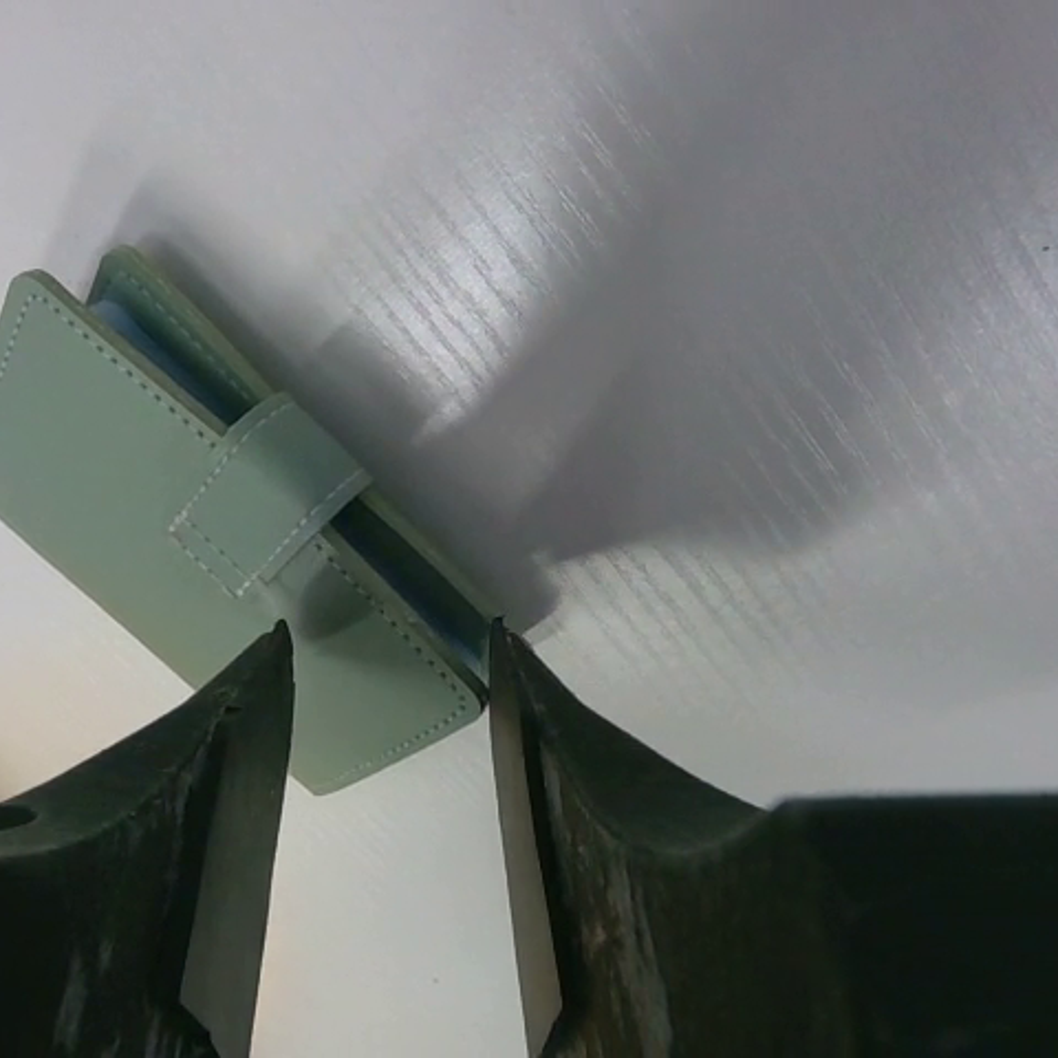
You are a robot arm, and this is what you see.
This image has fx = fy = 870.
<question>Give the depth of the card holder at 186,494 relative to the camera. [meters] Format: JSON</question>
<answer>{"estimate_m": 0.149}</answer>
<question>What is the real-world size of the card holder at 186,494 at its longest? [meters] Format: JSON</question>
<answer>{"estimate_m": 0.105}</answer>
